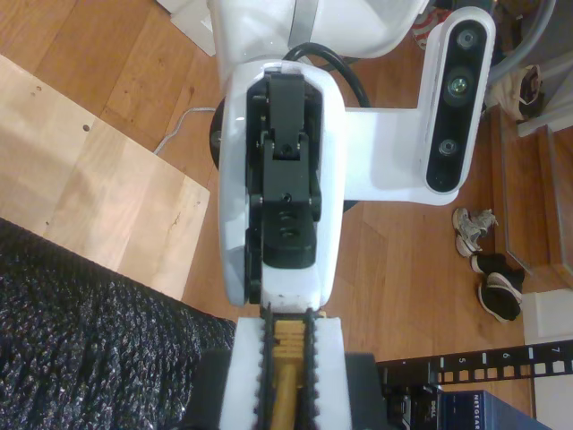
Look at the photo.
In this image, is point (447, 223) over 6 ft away from the camera? Answer yes or no.
yes
the depth at point (403, 254)? Report lengths in feet. Just the number.
7.9
Point (106, 343) and point (425, 285): which is further from the camera?
point (425, 285)
what is distance of point (551, 253) to the camera
Report lengths in feet. Just the number.
9.5
Distance from camera to point (456, 321): does it exceed 7 ft? Answer yes or no.
yes
How far is point (395, 98) from me, looking through this camera? Report lengths in feet. Just the number.
9.0
